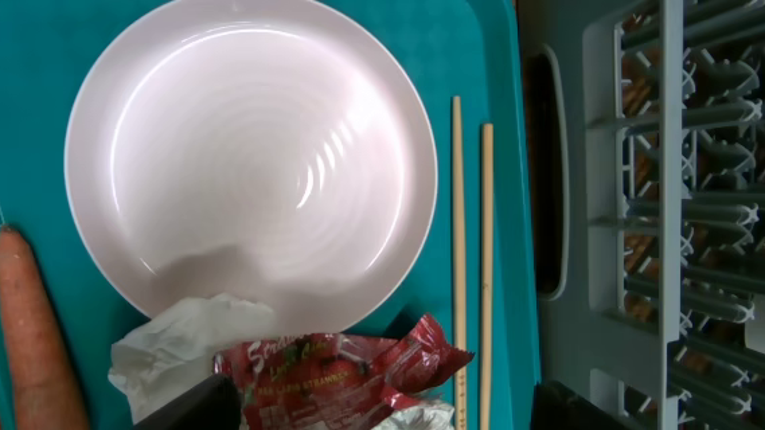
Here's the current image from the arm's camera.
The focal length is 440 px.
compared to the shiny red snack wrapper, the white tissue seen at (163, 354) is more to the left in this shot.
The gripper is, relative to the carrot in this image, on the right.
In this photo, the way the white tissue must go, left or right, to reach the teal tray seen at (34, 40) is left.
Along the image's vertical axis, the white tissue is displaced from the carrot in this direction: up.
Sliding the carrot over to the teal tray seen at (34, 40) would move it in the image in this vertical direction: up.
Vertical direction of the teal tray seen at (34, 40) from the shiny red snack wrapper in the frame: up
